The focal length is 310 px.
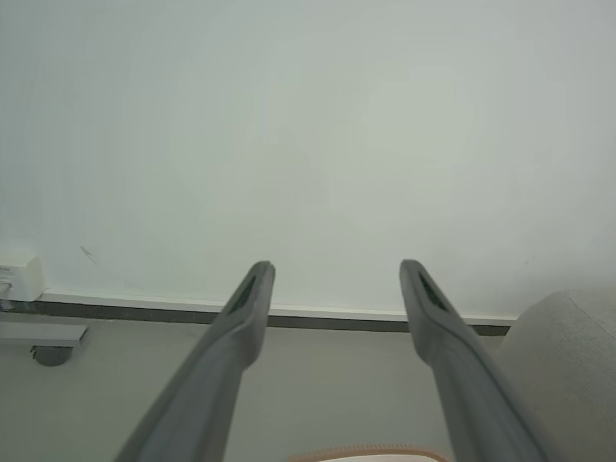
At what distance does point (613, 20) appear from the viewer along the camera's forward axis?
51.7cm

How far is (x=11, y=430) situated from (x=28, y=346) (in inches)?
7.51

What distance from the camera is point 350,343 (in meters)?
0.782

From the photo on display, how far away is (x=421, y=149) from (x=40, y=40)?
2.215ft

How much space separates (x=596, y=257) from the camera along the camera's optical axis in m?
0.761

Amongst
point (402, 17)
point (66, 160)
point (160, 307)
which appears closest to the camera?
point (402, 17)

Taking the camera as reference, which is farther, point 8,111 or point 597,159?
point 597,159

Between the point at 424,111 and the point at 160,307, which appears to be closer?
the point at 424,111

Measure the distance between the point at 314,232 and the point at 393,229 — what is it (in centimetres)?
17.7

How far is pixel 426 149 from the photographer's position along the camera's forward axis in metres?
0.615

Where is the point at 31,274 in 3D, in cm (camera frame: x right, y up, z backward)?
(-57.1, -8.9, -65.7)

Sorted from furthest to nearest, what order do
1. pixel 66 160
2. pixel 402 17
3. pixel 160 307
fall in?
pixel 160 307, pixel 66 160, pixel 402 17

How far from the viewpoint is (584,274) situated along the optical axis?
786mm

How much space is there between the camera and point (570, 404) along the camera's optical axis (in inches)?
17.07

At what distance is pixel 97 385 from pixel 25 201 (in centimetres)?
38.3

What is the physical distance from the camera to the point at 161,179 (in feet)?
2.024

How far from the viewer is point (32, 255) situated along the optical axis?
0.666m

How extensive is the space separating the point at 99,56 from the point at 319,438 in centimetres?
76.3

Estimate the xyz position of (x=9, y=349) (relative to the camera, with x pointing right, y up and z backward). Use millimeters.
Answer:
(-609, -241, -636)

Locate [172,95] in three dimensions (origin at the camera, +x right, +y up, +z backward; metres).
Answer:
(-0.231, 0.232, -0.555)

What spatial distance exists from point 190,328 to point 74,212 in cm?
34.7

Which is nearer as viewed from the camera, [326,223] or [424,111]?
[424,111]

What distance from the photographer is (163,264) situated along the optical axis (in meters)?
0.698
